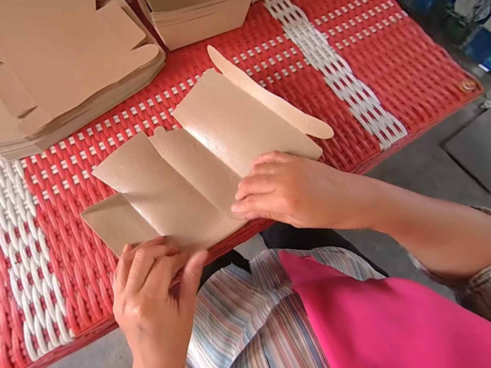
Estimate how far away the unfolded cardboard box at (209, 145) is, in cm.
28.3
